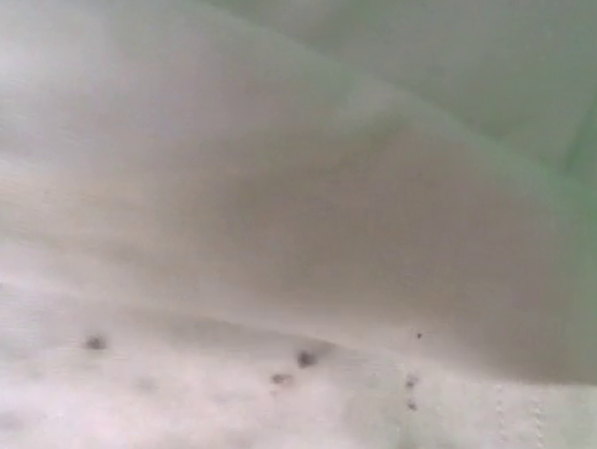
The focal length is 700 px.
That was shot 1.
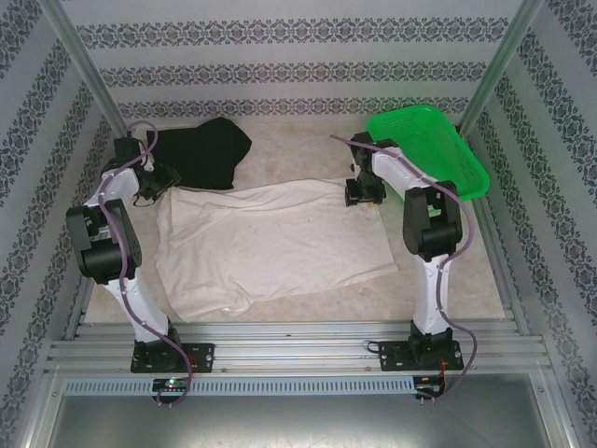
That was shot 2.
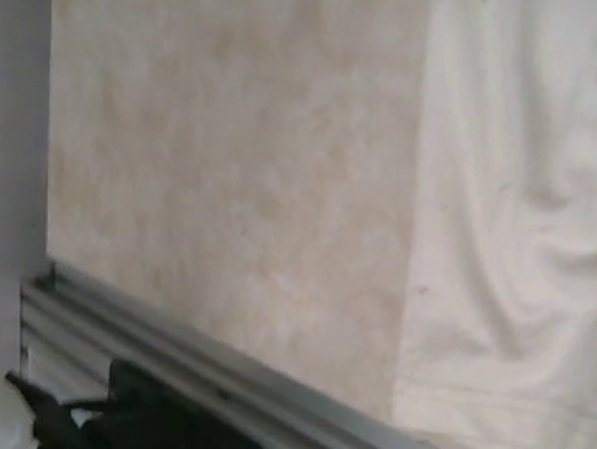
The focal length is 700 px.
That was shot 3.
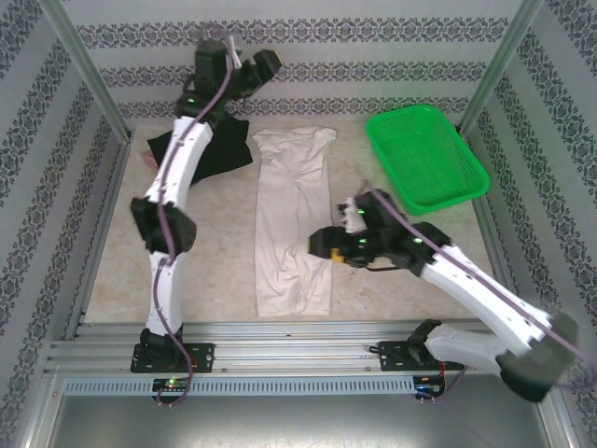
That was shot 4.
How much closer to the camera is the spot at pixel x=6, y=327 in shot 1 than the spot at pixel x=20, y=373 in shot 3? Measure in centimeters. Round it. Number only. 64
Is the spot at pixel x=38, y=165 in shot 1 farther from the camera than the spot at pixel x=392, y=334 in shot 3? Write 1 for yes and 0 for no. 0
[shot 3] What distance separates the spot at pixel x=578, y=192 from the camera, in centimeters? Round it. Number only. 28
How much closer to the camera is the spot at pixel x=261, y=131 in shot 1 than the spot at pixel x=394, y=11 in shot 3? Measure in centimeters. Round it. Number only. 25
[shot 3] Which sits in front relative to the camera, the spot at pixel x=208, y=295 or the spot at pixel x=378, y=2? spot at pixel x=378, y=2
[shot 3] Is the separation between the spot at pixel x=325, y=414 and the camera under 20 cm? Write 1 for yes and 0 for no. 0
